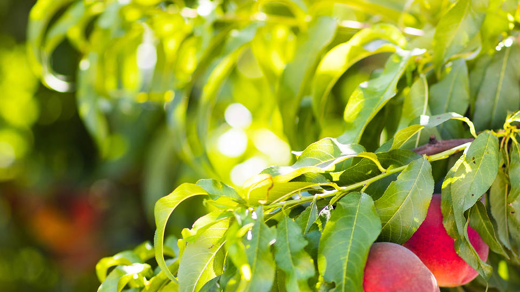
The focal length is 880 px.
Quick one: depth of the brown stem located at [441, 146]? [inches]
Roughly 24.8 in.

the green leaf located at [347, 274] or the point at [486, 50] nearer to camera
The green leaf located at [347, 274].

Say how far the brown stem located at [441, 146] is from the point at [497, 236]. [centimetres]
Roughly 7.7 cm.

